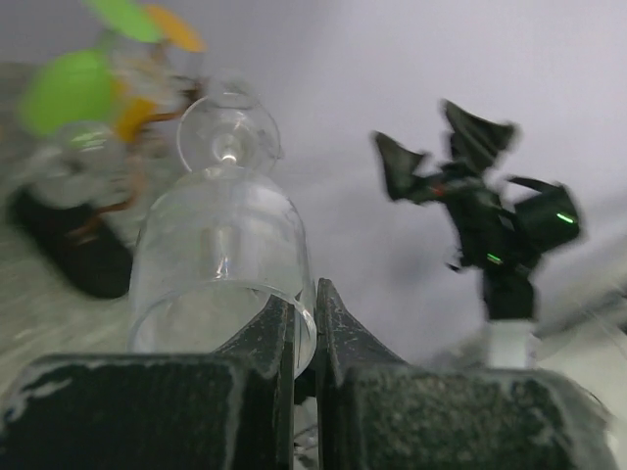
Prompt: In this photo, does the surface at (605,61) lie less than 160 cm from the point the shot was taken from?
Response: yes

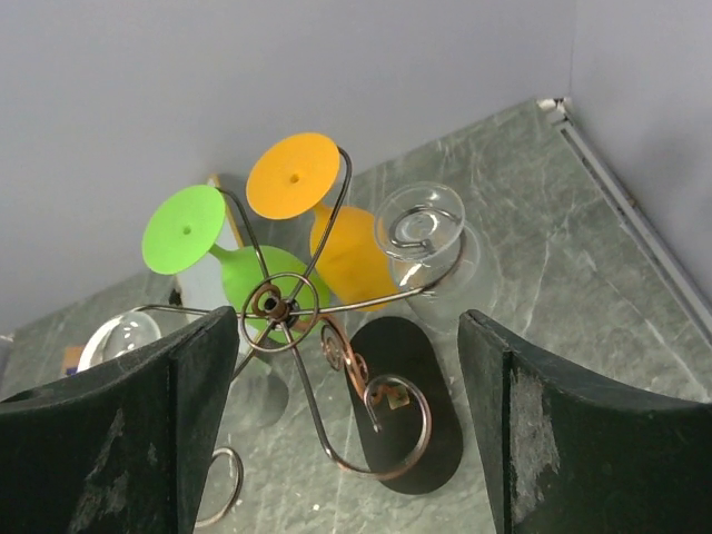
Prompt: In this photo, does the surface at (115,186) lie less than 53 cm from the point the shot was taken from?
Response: no

